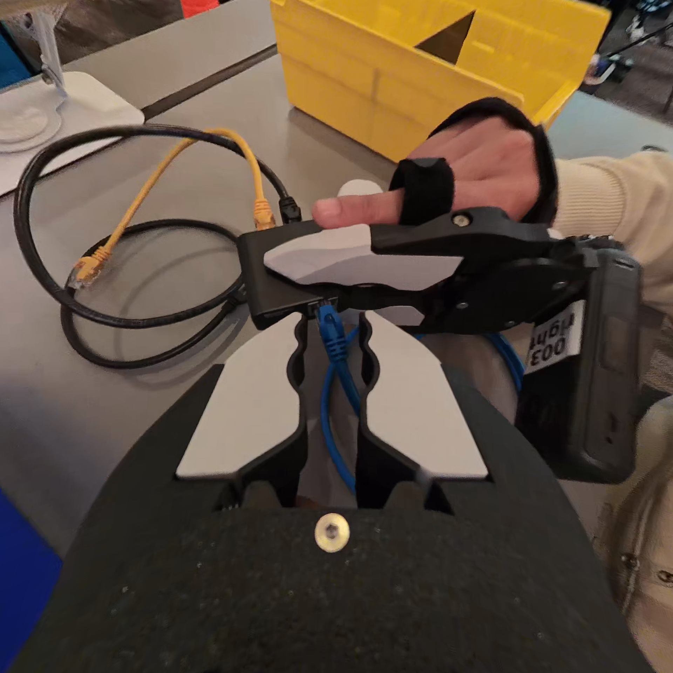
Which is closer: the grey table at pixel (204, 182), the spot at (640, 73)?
The grey table at pixel (204, 182), by the look of it.
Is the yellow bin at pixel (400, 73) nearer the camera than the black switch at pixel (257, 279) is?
Nope
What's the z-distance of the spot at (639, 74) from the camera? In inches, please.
The spot at (639, 74) sits about 71.3 in away.
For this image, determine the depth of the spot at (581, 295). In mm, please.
It's about 133 mm away.
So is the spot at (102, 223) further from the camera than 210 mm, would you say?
Yep
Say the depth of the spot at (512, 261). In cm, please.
I'd say 12.3 cm.
